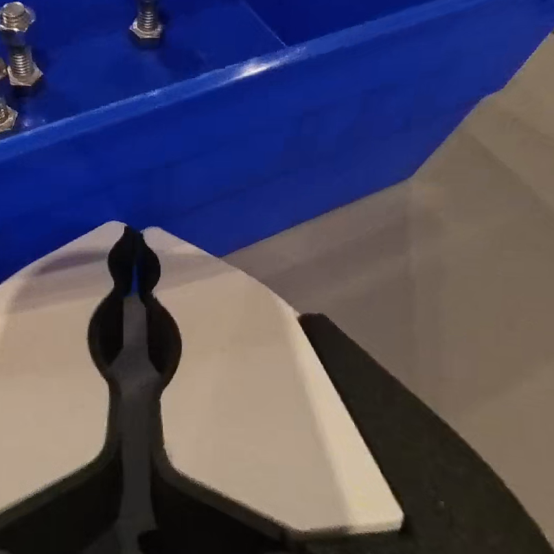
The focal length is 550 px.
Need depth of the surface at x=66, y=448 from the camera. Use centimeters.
approx. 7 cm
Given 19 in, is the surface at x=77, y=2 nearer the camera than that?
yes
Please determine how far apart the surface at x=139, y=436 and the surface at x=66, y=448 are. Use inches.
approx. 4 in
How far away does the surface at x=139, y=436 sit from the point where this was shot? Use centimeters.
approx. 17 cm
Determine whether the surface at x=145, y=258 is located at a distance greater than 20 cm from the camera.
no
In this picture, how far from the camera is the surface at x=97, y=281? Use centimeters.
approx. 10 cm
